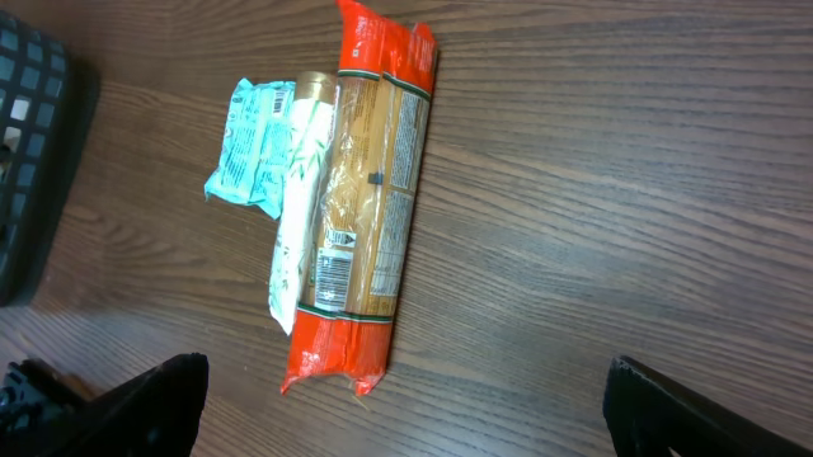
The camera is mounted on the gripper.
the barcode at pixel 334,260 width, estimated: 24 mm
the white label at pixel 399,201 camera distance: 323 mm
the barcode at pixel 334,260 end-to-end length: 44 mm
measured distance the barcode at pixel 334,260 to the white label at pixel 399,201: 69 mm
